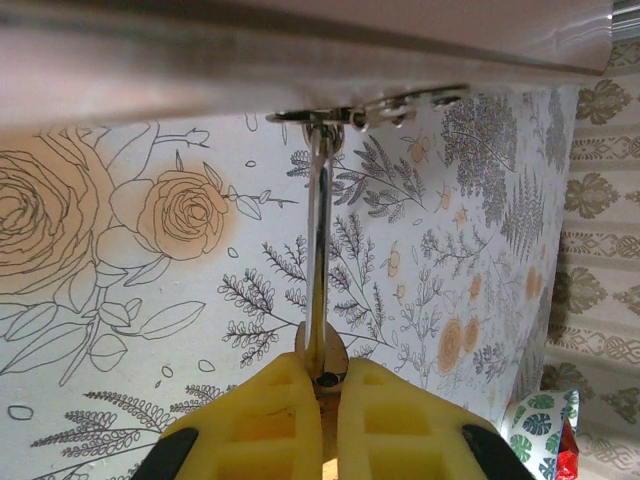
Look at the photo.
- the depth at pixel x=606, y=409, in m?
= 0.52
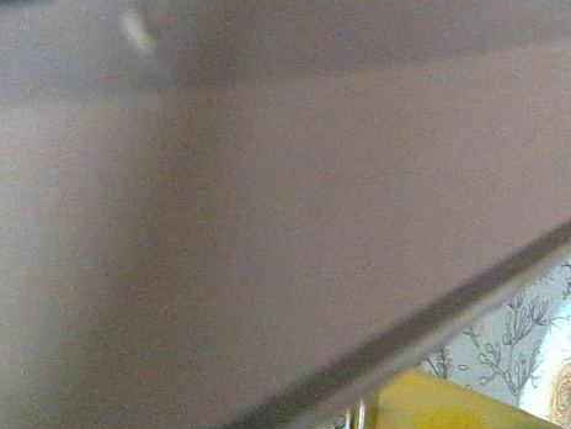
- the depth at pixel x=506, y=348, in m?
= 0.19
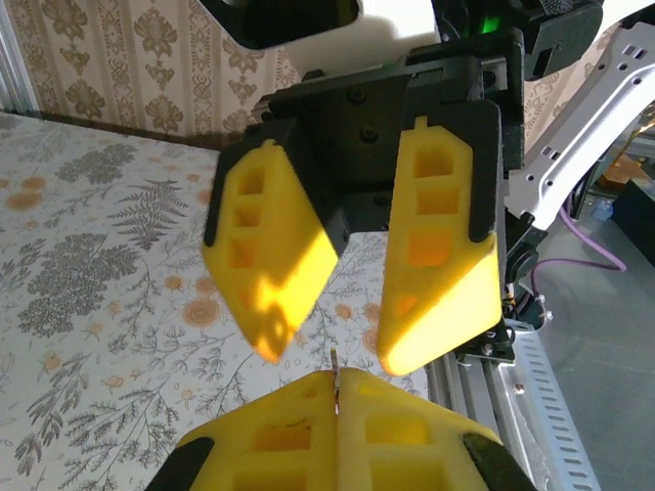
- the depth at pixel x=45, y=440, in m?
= 0.32
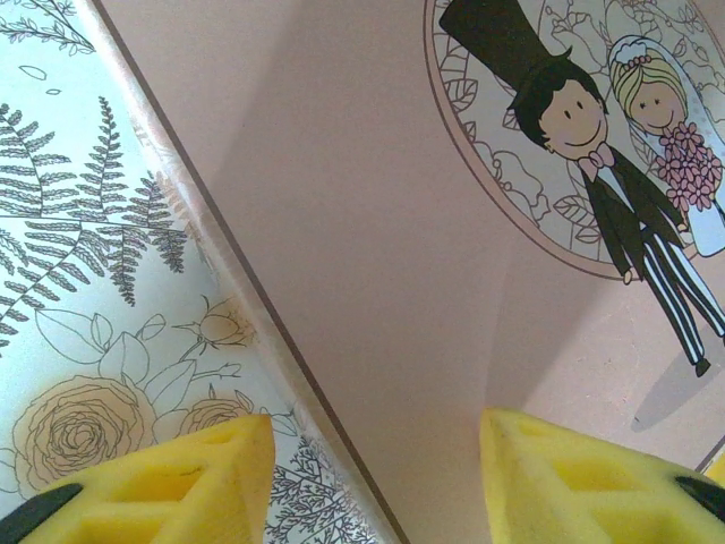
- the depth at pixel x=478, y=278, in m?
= 0.10
